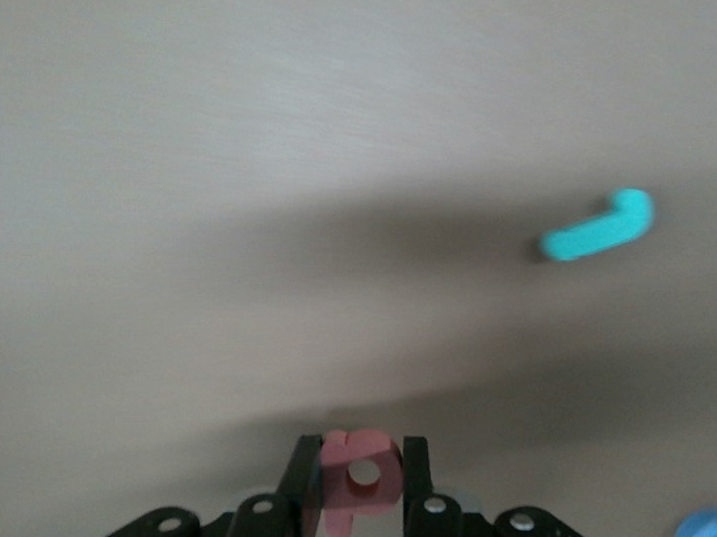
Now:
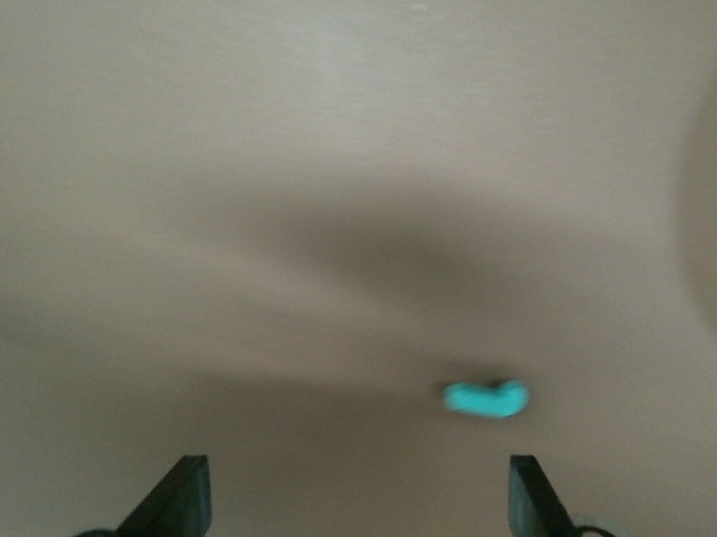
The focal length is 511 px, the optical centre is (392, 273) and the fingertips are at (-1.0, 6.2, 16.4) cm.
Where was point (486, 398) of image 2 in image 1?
[599, 227]
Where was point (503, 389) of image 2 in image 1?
[613, 206]
